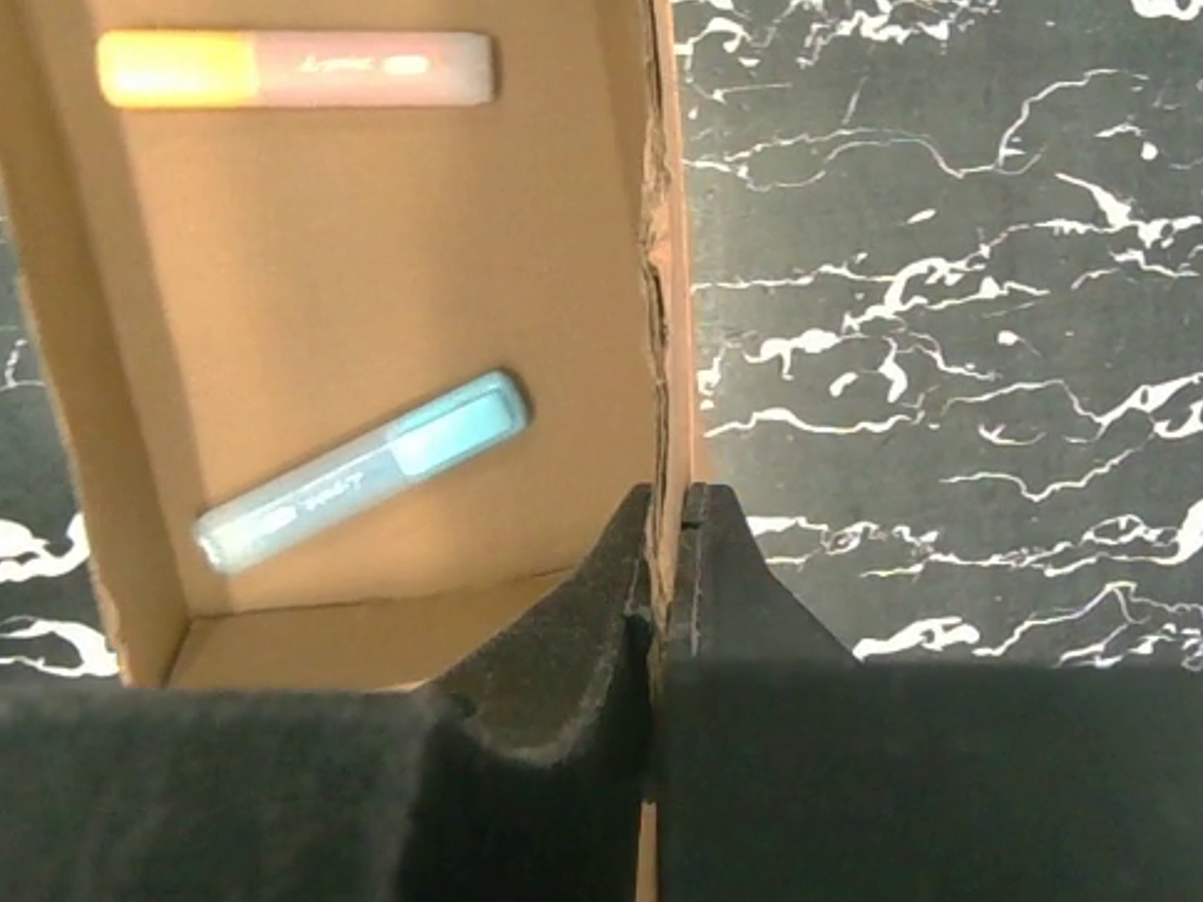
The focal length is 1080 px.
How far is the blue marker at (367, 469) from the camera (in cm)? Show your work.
True size ≈ 11.7 cm
Edges: (204, 551), (520, 394)
Size in the image = √((520 - 204)² + (551 - 394)²) = 353 px
Distance from the camera = focal length × true size / size in the image = 1080 × 11.7 / 353 = 35.8 cm
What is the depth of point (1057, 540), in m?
0.44
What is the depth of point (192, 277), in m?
0.35
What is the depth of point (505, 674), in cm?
8.1
